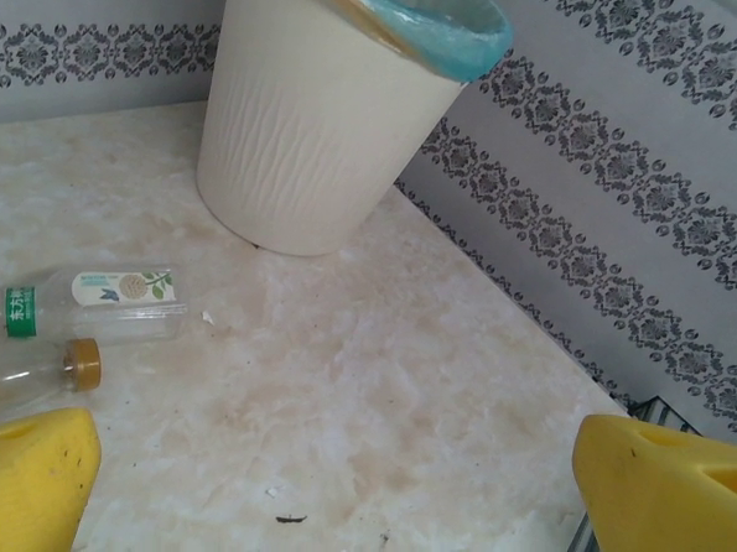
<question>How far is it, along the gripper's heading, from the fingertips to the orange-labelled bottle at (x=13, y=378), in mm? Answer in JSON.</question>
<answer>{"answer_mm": 190}</answer>
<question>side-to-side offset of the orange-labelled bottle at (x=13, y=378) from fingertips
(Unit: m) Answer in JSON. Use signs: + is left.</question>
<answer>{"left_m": 0.221}</answer>
